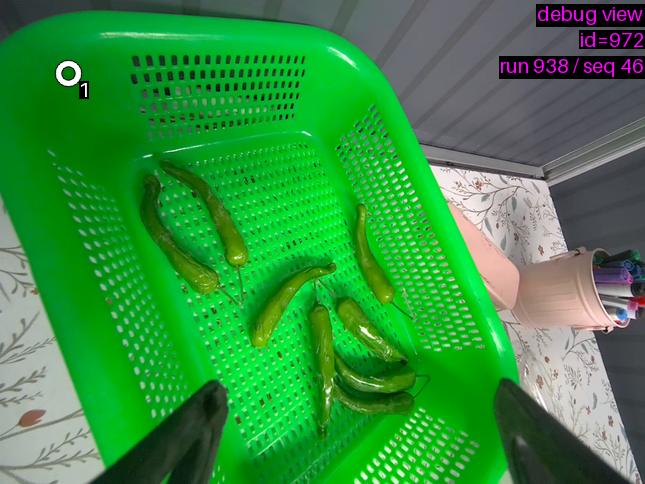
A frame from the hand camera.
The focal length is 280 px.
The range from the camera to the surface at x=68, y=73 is 0.154 m.
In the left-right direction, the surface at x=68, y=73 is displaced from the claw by 0.160 m to the left.
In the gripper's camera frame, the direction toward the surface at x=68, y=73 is up.
